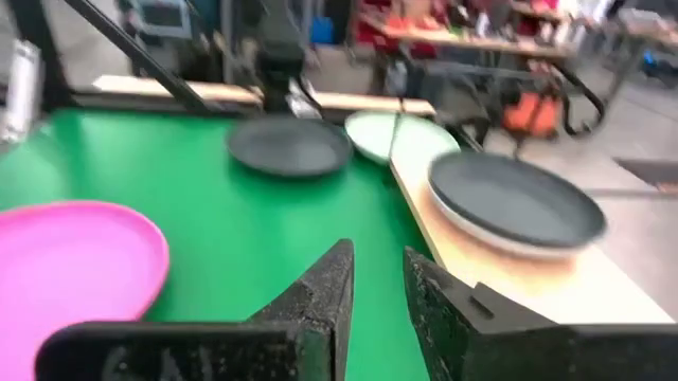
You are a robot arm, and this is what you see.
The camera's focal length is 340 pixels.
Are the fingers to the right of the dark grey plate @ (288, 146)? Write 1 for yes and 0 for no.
1

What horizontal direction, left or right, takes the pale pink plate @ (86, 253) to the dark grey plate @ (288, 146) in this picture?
Right.

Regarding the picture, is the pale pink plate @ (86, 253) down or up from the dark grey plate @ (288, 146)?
Down.

